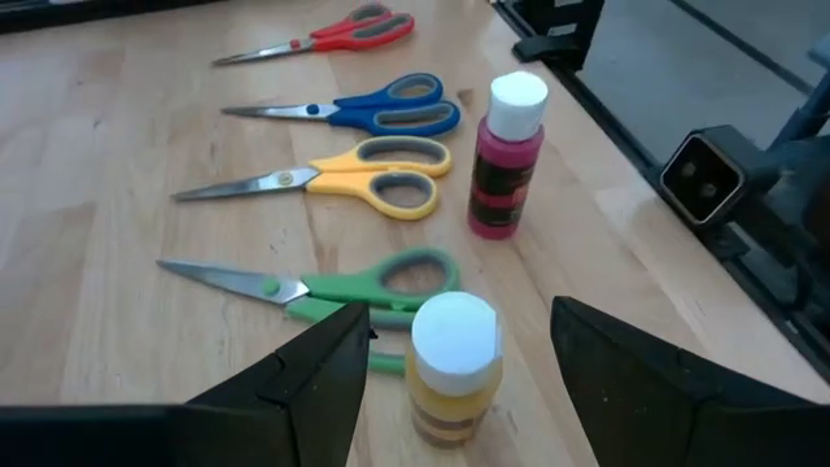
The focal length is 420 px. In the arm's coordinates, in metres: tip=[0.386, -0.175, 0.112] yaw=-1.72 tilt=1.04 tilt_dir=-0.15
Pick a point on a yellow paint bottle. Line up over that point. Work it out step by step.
Yellow paint bottle: at (451, 370)
Spot straight below the gripper: (452, 346)
Gap right in the image ≈ 0.000 m
Gap up in the image ≈ -0.007 m
Image right, in the arm's axes = (cos(yaw), sin(yaw)) = (cos(-1.72), sin(-1.72)) = (-0.149, -0.989)
Image up, in the arm's axes = (-sin(yaw), cos(yaw)) = (0.989, -0.149)
Move = gap right · image right + gap up · image up = 0.000 · (-0.149, -0.989) + (-0.007) · (0.989, -0.149) = (-0.007, 0.001) m
Target = tip + move = (0.386, -0.175) + (-0.007, 0.001) = (0.379, -0.174) m
Distance to move = √((-0.007)² + 0.001²) = 0.007 m
Already lined up (within 0.02 m)? 0.007 < 0.02, so yes
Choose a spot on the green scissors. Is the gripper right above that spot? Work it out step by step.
Green scissors: at (324, 291)
Spot straight below the gripper: (452, 346)
Gap right in the image ≈ -0.062 m
Gap up in the image ≈ 0.073 m
Image right, in the arm's axes = (cos(yaw), sin(yaw)) = (cos(-1.72), sin(-1.72)) = (-0.149, -0.989)
Image up, in the arm's axes = (-sin(yaw), cos(yaw)) = (0.989, -0.149)
Move = gap right · image right + gap up · image up = -0.062 · (-0.149, -0.989) + 0.073 · (0.989, -0.149) = (0.081, 0.050) m
Target = tip + move = (0.386, -0.175) + (0.081, 0.050) = (0.467, -0.125) m
Distance to move = √(0.081² + 0.050²) = 0.095 m
Lined up (within 0.02 m)? 0.095 ≥ 0.02, so no
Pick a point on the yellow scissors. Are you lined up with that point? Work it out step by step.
Yellow scissors: at (336, 182)
Spot straight below the gripper: (452, 346)
Gap right in the image ≈ -0.066 m
Gap up in the image ≈ 0.156 m
Image right, in the arm's axes = (cos(yaw), sin(yaw)) = (cos(-1.72), sin(-1.72)) = (-0.149, -0.989)
Image up, in the arm's axes = (-sin(yaw), cos(yaw)) = (0.989, -0.149)
Move = gap right · image right + gap up · image up = -0.066 · (-0.149, -0.989) + 0.156 · (0.989, -0.149) = (0.164, 0.042) m
Target = tip + move = (0.386, -0.175) + (0.164, 0.042) = (0.550, -0.133) m
Distance to move = √(0.164² + 0.042²) = 0.169 m
Lined up (within 0.02 m)? 0.169 ≥ 0.02, so no
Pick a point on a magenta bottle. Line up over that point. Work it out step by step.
Magenta bottle: at (503, 155)
Spot straight below the gripper: (452, 346)
Gap right in the image ≈ 0.032 m
Gap up in the image ≈ 0.109 m
Image right, in the arm's axes = (cos(yaw), sin(yaw)) = (cos(-1.72), sin(-1.72)) = (-0.149, -0.989)
Image up, in the arm's axes = (-sin(yaw), cos(yaw)) = (0.989, -0.149)
Move = gap right · image right + gap up · image up = 0.032 · (-0.149, -0.989) + 0.109 · (0.989, -0.149) = (0.103, -0.048) m
Target = tip + move = (0.386, -0.175) + (0.103, -0.048) = (0.489, -0.223) m
Distance to move = √(0.103² + (-0.048)²) = 0.114 m
Already lined up (within 0.02 m)? 0.114 ≥ 0.02, so no
